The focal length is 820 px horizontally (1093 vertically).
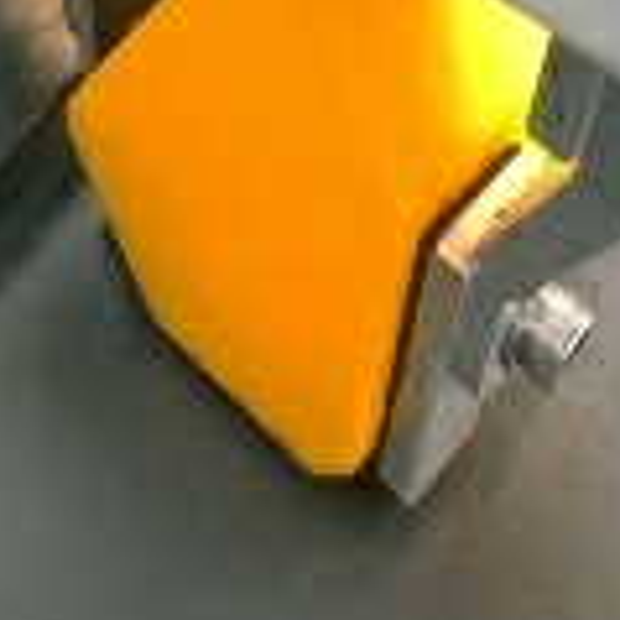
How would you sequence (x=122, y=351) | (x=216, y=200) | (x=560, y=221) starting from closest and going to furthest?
(x=560, y=221)
(x=216, y=200)
(x=122, y=351)

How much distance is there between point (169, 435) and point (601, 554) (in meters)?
0.074

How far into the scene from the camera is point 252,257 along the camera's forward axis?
12.7 centimetres

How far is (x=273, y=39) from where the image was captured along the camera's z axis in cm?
11.1

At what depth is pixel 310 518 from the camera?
13.6 cm

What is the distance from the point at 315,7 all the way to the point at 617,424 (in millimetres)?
83

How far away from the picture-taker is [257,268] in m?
0.127

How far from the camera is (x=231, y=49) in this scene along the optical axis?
4.55 inches

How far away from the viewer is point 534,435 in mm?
149

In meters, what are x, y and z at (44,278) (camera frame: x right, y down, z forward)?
(-0.052, -0.005, 0.157)

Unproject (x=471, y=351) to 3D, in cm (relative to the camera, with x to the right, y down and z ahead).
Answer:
(2.2, 0.5, 11.7)

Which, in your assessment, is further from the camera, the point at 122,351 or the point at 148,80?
the point at 122,351

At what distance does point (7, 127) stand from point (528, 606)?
117 millimetres

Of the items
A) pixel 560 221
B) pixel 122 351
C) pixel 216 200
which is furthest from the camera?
pixel 122 351

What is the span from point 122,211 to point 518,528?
7.9cm

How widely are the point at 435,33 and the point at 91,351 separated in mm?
75

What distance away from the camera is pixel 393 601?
0.427ft

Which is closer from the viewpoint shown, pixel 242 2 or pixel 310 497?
pixel 242 2

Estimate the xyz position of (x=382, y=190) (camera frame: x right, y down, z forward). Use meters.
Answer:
(0.009, -0.012, 0.112)

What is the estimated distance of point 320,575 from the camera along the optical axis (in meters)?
0.131

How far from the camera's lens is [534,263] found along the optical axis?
0.109 meters

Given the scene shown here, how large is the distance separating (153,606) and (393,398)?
0.149 ft

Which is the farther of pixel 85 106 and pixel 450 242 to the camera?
pixel 85 106
